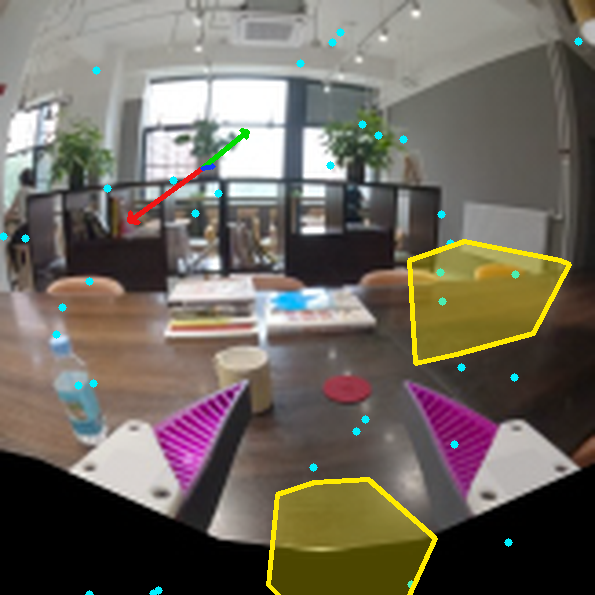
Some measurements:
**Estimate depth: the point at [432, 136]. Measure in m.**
~4.48 m

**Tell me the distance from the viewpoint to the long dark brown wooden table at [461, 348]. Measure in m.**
~0.70 m

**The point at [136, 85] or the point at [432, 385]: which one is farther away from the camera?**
the point at [136, 85]

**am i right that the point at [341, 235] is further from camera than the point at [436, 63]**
nope

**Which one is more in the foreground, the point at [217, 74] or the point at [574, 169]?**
the point at [574, 169]

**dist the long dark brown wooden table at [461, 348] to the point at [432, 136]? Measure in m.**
~5.04 m

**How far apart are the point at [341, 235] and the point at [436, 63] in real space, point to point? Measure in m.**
~4.48 m

